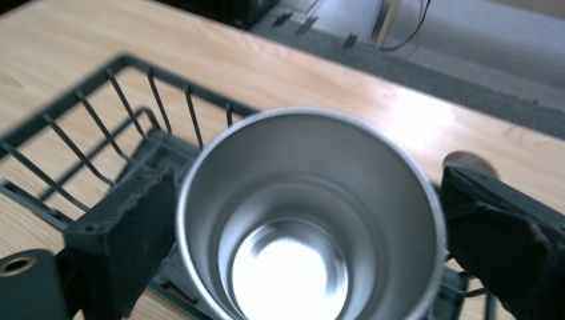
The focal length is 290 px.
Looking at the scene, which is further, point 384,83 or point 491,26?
point 491,26

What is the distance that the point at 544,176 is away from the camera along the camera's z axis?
0.846ft

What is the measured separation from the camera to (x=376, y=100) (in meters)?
0.305

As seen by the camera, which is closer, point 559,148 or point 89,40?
point 559,148

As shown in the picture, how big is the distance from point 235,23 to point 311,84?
1.365 m

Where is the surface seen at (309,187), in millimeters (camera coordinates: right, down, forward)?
(12, 11, 120)

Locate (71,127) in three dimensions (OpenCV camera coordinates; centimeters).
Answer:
(-19.3, -3.0, 26.3)

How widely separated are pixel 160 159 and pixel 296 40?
1.483 m

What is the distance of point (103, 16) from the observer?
1.211 ft

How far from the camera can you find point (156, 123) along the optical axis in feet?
0.693

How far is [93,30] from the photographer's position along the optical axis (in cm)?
35.1

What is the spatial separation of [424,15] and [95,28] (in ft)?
5.757

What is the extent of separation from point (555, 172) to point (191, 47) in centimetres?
39.2

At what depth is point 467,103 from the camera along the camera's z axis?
1.315 m

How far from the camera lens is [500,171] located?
0.259m

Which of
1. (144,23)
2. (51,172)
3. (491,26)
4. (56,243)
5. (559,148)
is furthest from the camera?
(491,26)

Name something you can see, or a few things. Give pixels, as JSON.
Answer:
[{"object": "wire basket", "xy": [100, 134]}, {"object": "metal cup", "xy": [309, 220]}]

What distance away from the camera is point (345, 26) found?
5.356ft
